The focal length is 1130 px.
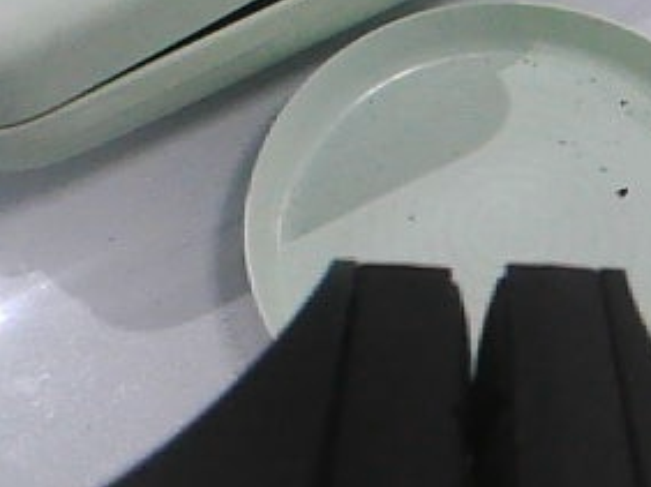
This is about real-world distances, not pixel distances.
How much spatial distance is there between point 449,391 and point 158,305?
12.48 inches

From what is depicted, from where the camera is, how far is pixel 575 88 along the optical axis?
42.9cm

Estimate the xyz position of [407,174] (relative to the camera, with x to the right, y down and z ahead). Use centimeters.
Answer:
(3.0, -2.5, 41.6)

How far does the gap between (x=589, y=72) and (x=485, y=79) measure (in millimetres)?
41

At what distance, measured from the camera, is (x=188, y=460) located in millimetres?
84

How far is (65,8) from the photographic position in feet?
1.149

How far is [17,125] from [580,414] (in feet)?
1.020

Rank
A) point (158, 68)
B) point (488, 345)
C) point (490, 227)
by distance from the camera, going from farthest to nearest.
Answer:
point (490, 227)
point (158, 68)
point (488, 345)

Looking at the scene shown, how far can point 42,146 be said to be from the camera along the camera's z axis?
15.14 inches

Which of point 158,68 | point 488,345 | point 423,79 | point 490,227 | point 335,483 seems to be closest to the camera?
point 335,483

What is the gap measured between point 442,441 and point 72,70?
295 mm

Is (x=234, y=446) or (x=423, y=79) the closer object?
(x=234, y=446)

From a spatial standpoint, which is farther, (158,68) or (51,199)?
(51,199)

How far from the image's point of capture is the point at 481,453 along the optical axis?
3.79 inches

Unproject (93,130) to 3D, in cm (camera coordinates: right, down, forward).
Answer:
(-7.7, -3.8, 39.0)

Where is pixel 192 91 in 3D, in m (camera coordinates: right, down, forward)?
(-0.046, -0.053, 0.402)

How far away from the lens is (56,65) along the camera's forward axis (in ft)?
1.173

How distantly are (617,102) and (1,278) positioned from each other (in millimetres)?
231

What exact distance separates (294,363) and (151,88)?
30.0 centimetres

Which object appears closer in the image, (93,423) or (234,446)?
(234,446)

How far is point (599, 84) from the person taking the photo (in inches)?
16.89

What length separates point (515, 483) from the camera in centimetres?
8.3

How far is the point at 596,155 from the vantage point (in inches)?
16.30
